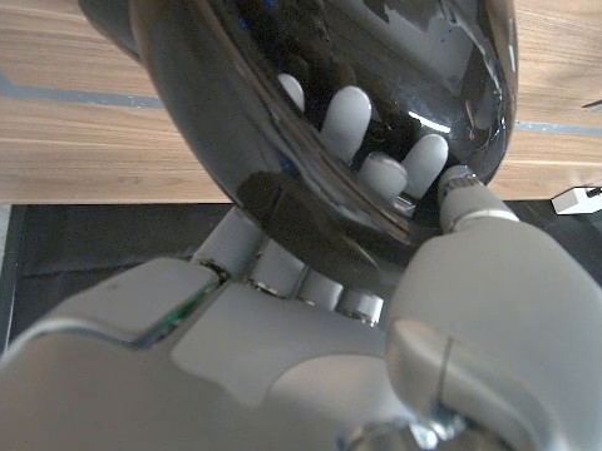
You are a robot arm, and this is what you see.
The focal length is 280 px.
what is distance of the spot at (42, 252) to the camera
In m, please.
0.579 metres
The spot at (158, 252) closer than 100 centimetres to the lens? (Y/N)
Y
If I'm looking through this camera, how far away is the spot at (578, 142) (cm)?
48.8 centimetres
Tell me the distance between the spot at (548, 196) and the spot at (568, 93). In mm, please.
467 millimetres
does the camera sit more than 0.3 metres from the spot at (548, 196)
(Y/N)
Y
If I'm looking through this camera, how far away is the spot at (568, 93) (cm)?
37.7 centimetres
